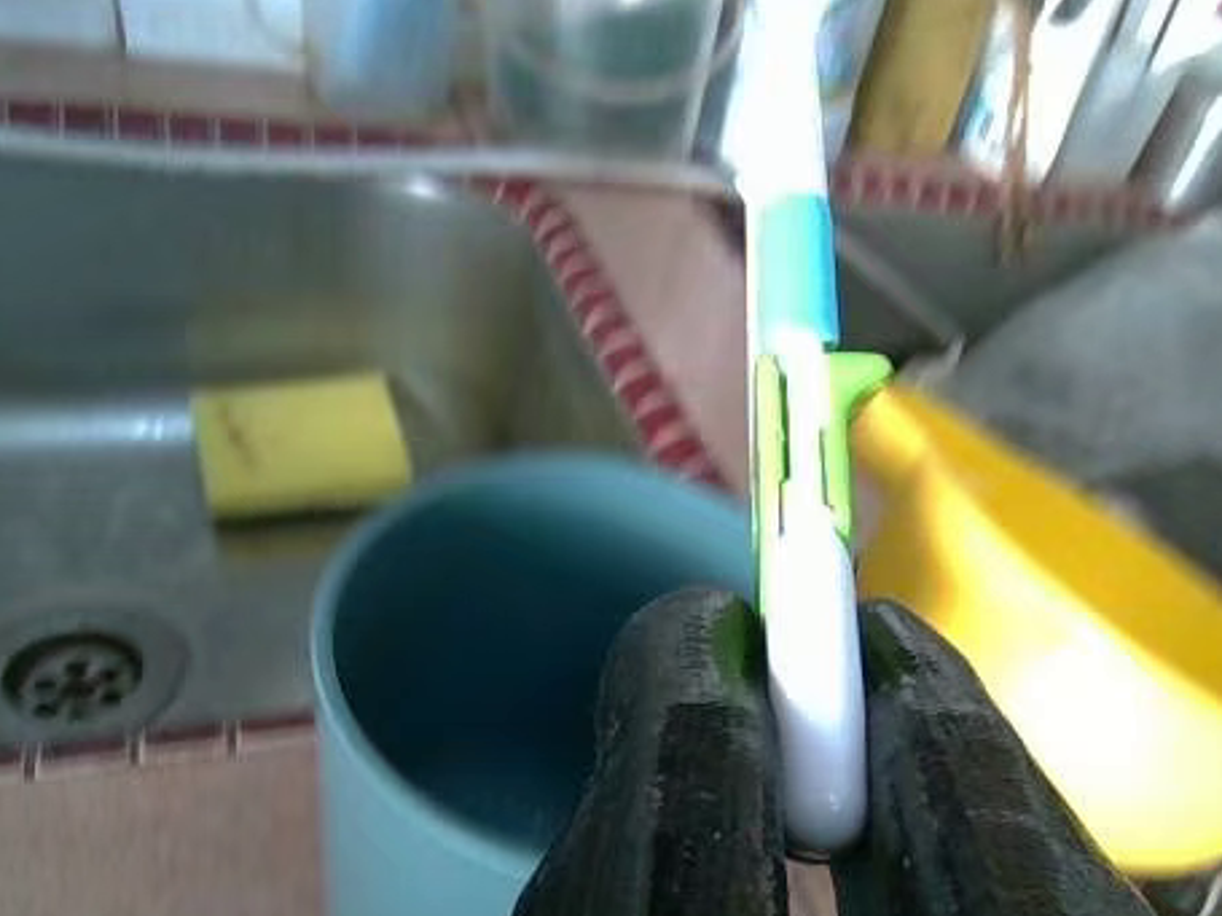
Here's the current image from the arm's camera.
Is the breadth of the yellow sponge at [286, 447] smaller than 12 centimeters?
Yes.
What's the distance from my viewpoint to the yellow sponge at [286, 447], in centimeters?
50.4
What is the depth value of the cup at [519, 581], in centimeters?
19.5
